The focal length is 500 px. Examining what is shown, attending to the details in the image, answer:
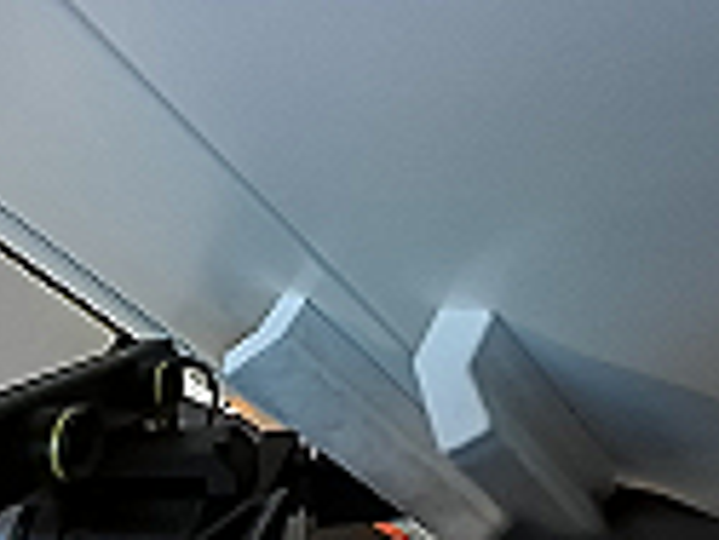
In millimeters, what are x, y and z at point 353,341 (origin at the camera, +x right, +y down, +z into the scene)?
(-2, 22, 155)

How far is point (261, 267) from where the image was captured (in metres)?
0.150

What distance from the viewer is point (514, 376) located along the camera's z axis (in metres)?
0.097

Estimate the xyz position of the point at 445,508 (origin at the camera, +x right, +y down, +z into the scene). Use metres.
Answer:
(0.031, 0.087, 0.182)

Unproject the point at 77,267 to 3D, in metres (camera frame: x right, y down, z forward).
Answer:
(-0.198, -0.002, 0.351)

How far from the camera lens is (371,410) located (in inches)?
6.26

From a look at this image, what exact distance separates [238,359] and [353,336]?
0.112ft

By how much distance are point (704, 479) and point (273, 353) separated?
108 millimetres

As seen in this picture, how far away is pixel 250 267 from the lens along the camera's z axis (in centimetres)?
15.5

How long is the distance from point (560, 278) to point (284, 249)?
0.234 feet

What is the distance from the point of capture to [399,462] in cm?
16.9

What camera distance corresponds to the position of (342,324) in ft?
0.489

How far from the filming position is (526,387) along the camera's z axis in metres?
0.099

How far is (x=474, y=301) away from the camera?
9.8 centimetres

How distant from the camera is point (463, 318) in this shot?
3.87 inches
